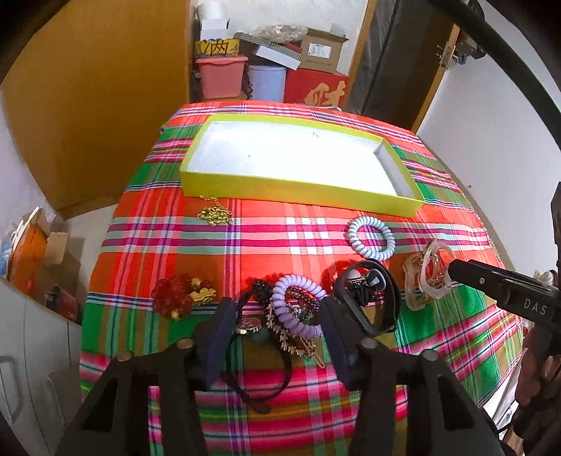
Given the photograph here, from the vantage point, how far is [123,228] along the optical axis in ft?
0.583

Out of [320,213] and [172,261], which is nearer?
[172,261]

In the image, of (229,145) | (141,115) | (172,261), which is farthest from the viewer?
(141,115)

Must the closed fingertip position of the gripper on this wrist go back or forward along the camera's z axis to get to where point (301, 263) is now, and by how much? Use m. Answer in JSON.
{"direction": "forward", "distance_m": 0.054}

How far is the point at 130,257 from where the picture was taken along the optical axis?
0.535 feet

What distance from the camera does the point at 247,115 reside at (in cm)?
27.2

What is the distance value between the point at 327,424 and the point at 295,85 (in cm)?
124.4

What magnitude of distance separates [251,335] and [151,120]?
767 millimetres

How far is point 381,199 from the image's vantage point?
212 millimetres

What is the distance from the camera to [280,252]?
188mm

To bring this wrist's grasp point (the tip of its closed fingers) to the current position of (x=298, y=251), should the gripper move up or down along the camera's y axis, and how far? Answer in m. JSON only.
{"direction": "up", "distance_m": 0.029}

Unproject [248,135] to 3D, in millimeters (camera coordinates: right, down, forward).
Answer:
(-44, -162, 289)

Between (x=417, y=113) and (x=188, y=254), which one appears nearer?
(x=188, y=254)

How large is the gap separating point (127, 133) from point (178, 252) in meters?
0.708

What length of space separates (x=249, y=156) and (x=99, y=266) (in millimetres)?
215

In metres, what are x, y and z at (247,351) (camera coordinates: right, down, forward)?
(-0.022, 0.076, 0.139)

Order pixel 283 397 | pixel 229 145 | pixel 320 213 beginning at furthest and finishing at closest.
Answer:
pixel 229 145 > pixel 320 213 > pixel 283 397

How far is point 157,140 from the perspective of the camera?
10.73 inches

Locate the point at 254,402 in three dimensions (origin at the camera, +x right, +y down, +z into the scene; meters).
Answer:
(-0.016, 0.106, 0.117)

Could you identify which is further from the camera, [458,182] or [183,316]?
[458,182]

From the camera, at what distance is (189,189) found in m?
0.200

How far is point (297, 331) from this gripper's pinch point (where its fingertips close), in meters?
0.024

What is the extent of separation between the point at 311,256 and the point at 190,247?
0.108m

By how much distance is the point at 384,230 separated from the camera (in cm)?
21.2

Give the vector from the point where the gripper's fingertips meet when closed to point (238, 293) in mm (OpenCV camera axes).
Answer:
(-31, 3, 32)

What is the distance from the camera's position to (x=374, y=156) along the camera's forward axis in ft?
1.014

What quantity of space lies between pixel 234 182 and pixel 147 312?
0.453 feet
